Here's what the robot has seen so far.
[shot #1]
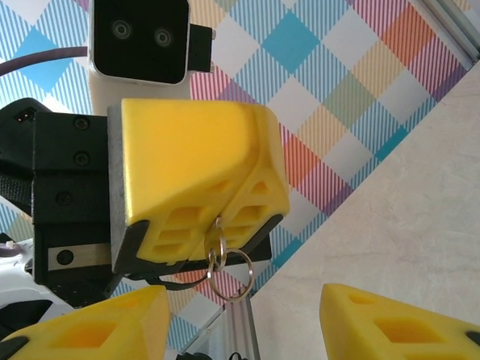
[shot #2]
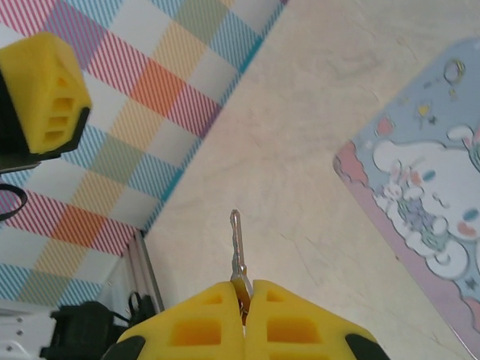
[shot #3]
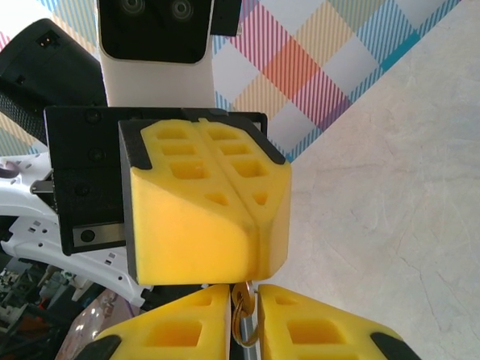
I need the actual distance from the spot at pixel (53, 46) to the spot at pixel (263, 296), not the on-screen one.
roughly 18.5cm
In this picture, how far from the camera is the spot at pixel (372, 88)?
roughly 59.5cm
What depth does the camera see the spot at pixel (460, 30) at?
roughly 49.7cm
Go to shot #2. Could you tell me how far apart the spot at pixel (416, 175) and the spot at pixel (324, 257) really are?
roughly 14.7cm
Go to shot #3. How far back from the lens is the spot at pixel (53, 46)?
roughly 18.1cm
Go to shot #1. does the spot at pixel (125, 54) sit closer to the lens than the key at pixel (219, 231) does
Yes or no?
no
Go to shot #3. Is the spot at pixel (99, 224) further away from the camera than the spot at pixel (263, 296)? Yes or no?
yes
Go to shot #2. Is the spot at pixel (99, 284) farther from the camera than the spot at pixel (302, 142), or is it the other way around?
the spot at pixel (99, 284)
